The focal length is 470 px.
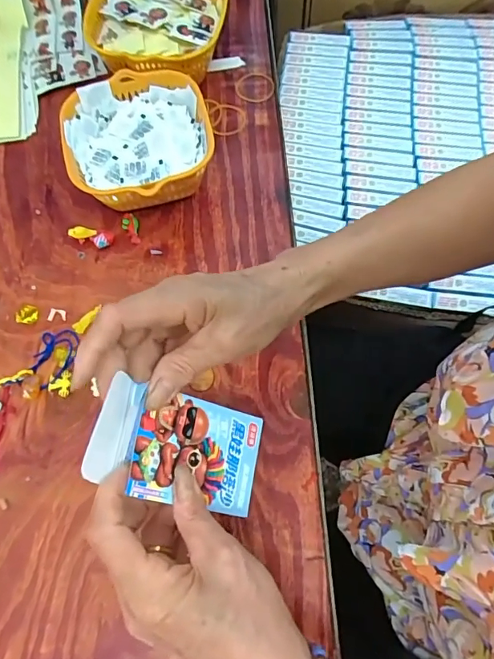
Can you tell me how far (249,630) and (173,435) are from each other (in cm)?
11.2

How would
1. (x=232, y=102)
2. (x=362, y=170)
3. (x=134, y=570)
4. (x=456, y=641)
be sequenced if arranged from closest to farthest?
1. (x=134, y=570)
2. (x=456, y=641)
3. (x=232, y=102)
4. (x=362, y=170)

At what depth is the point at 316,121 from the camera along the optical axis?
649 millimetres

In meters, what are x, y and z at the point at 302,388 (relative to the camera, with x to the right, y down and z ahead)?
(0.048, 0.051, 0.405)

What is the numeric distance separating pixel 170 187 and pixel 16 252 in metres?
0.17

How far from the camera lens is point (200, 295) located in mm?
265

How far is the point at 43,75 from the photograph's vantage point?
1.748ft

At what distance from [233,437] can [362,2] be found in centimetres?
73.4

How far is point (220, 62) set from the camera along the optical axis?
55.4cm

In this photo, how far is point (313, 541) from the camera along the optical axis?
14.15 inches

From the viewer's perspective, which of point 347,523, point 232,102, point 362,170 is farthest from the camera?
point 362,170

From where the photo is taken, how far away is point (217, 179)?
48.6cm

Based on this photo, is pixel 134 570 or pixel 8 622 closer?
pixel 134 570

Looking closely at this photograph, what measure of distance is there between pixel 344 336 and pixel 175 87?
0.32 meters

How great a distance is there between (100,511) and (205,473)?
0.07 metres

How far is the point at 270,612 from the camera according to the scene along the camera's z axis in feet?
0.77

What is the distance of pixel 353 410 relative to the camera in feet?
1.68

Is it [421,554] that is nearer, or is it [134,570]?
[134,570]

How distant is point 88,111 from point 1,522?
382 millimetres

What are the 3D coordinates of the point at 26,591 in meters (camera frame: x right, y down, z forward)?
(-0.168, 0.199, 0.354)

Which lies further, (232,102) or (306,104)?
(306,104)

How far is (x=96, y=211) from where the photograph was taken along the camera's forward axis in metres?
0.48

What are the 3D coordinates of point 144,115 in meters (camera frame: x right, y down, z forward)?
(-0.103, -0.216, 0.471)
